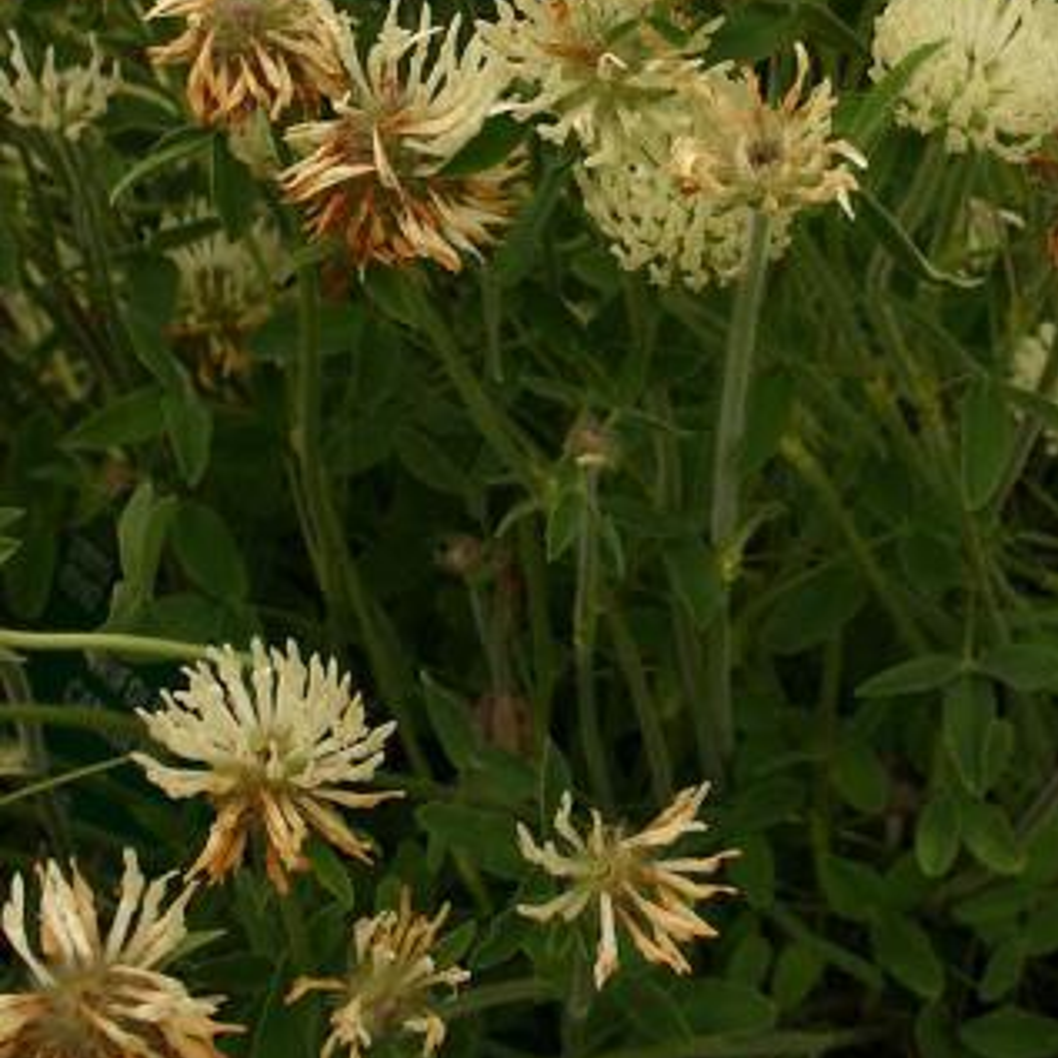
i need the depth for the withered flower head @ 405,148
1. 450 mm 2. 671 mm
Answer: 2
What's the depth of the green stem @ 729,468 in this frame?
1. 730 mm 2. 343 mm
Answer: 1
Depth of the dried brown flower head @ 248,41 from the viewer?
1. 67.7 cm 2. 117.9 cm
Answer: 1
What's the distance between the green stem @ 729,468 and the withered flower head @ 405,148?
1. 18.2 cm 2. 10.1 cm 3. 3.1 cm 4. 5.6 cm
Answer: 2
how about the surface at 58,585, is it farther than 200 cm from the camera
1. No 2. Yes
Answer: 1
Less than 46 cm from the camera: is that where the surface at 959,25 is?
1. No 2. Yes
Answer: 1
